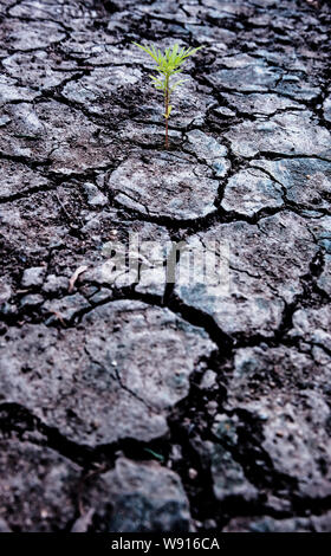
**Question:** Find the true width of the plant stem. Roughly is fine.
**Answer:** 3 millimetres.

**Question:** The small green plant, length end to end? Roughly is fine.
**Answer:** 109 millimetres.

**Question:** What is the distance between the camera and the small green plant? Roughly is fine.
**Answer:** 565 millimetres.

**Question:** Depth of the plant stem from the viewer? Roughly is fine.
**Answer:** 588 millimetres.

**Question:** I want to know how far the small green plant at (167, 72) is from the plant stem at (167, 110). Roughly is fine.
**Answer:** 41 millimetres.

